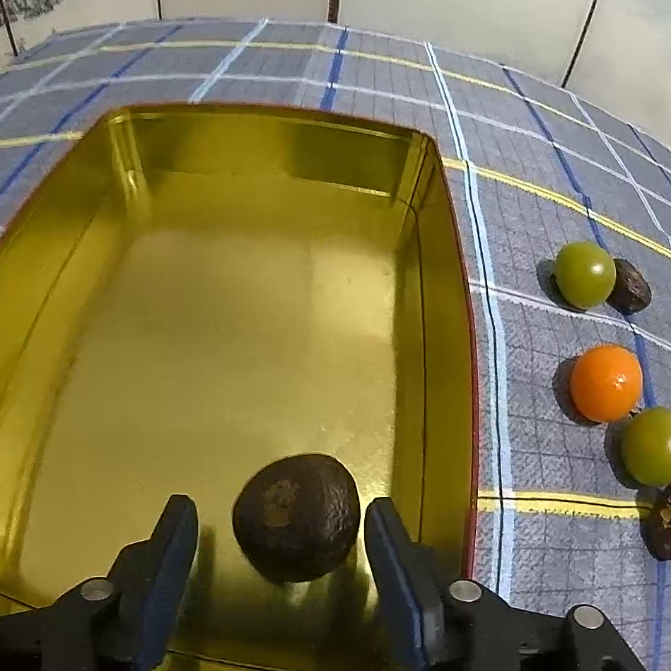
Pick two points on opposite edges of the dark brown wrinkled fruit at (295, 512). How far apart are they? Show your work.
Real size ≈ 3.8 cm
Edge pixels: (285, 458), (309, 580)
Apparent size = sqrt((309 - 285)^2 + (580 - 458)^2) = 124 px
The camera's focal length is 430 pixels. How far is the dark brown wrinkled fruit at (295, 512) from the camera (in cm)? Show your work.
Depth = focal length * real size / apparent size = 430 * 3.8 / 124 = 13.2 cm
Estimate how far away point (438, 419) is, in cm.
14.5
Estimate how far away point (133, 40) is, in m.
0.373
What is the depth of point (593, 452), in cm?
15.9
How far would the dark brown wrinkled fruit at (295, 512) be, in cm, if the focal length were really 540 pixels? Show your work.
Depth = focal length * real size / apparent size = 540 * 3.8 / 124 = 16.5 cm
